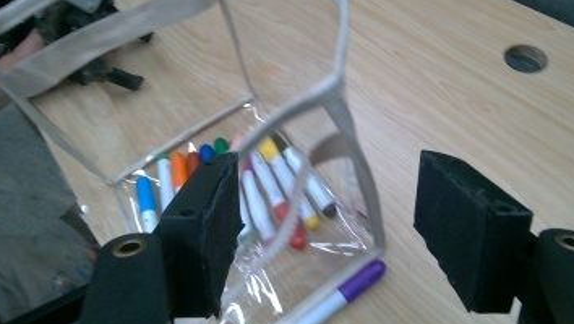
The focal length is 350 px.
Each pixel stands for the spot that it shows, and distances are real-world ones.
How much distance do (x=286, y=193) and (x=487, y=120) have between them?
239 millimetres

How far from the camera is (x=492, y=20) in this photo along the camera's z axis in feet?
1.502

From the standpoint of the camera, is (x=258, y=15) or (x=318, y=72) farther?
(x=258, y=15)

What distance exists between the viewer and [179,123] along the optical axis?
441mm

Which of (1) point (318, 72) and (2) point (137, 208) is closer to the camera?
(2) point (137, 208)

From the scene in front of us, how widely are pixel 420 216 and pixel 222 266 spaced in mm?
59

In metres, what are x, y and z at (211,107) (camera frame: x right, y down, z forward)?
(-0.095, -0.069, 0.449)

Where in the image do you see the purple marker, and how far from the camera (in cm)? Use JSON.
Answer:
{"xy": [346, 287], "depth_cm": 30.5}

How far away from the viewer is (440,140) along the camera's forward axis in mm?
381

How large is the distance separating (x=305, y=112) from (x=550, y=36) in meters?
0.443

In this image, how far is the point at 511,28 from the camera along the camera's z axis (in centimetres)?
44.7

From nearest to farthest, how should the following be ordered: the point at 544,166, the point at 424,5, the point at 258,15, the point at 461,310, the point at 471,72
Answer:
the point at 461,310
the point at 544,166
the point at 471,72
the point at 424,5
the point at 258,15

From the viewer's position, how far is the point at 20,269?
38.7 centimetres

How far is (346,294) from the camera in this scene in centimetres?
30.3

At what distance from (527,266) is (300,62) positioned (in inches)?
16.86

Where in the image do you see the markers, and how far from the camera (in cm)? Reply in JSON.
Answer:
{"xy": [269, 183], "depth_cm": 36.6}

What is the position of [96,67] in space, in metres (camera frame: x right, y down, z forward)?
(-0.237, -0.118, 0.442)

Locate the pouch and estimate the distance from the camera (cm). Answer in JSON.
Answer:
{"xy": [338, 80], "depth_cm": 16.3}

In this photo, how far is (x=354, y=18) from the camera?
495 mm

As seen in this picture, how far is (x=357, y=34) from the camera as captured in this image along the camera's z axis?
47.8 centimetres
